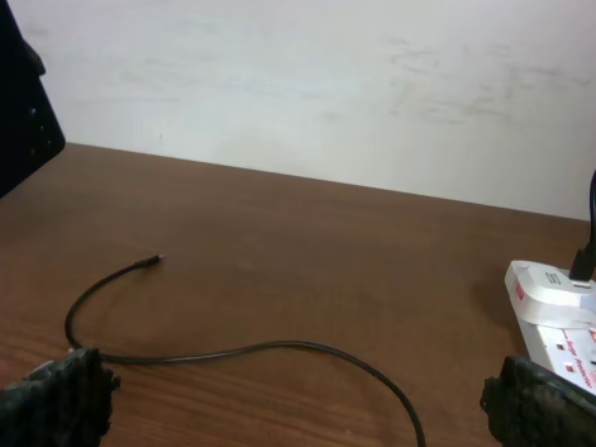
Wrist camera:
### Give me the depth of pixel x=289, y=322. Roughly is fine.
357 millimeters.

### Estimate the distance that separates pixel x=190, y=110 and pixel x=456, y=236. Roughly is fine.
425 millimeters.

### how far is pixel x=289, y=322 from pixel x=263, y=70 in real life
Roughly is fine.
375 millimeters.

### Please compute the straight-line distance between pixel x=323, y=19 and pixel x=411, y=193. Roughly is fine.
274 millimeters.

